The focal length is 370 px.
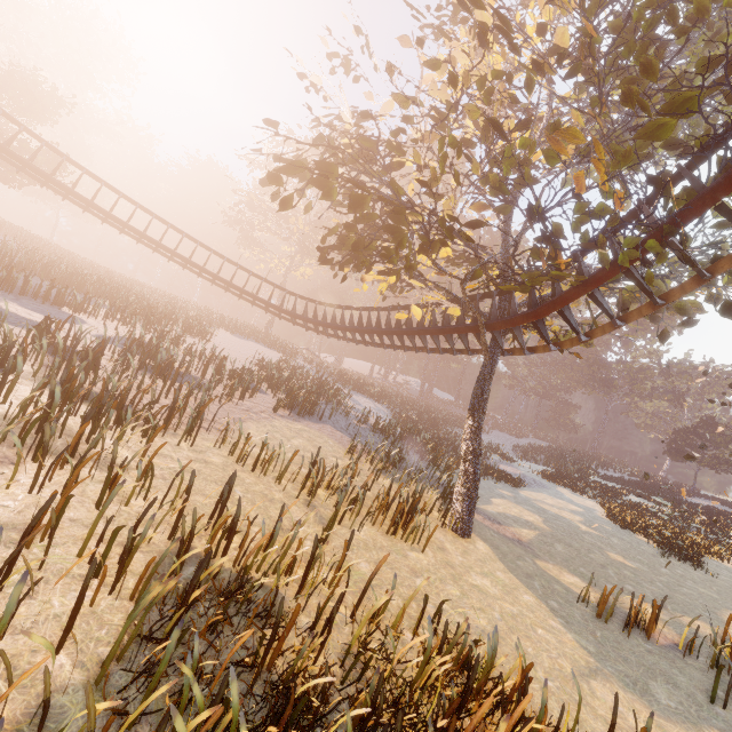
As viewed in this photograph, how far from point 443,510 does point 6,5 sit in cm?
6436

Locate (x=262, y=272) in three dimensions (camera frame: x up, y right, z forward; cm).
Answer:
(1882, -2089, 7388)

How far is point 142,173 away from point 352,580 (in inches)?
3780

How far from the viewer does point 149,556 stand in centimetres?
550

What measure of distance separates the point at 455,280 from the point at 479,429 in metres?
43.0

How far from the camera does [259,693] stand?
4.30 meters

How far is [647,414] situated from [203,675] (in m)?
72.0

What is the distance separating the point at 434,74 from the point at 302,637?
15766 millimetres

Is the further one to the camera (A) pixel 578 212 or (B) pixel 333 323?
(B) pixel 333 323

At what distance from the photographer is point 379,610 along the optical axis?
626 centimetres

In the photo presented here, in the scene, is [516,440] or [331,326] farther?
[516,440]

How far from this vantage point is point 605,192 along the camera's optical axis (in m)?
7.48

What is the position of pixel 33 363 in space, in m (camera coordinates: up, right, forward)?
(0.07, -8.53, 9.40)

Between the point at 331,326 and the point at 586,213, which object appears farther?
the point at 331,326

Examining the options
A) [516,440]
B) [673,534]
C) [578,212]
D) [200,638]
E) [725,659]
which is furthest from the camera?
[516,440]

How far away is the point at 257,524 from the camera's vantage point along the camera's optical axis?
24.8 ft

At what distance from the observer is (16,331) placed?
11227 millimetres

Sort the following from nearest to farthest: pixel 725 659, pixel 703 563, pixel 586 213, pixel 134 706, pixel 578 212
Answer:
pixel 134 706
pixel 578 212
pixel 586 213
pixel 725 659
pixel 703 563

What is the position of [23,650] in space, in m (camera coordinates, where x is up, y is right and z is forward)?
(-2.85, -3.44, 3.67)

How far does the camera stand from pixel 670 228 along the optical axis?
23.3 ft

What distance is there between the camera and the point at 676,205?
6.73 m

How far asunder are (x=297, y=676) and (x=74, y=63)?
6323 cm

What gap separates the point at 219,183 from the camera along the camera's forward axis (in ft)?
231
